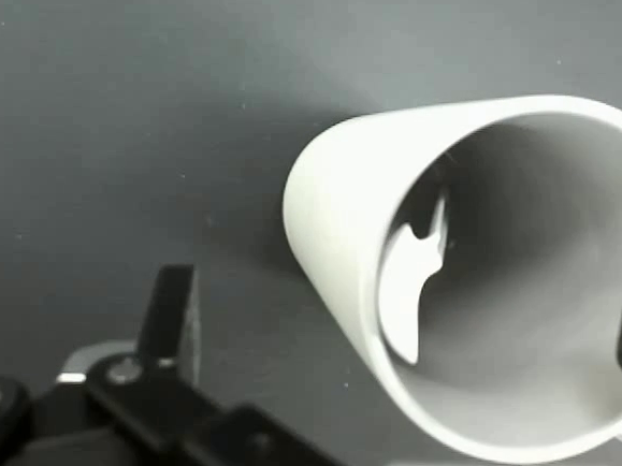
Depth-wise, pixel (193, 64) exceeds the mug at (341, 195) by 0.069 meters.
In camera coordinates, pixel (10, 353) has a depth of 0.282 meters.
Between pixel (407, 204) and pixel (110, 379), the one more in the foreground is pixel (110, 379).
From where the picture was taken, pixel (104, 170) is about 0.278 meters away.
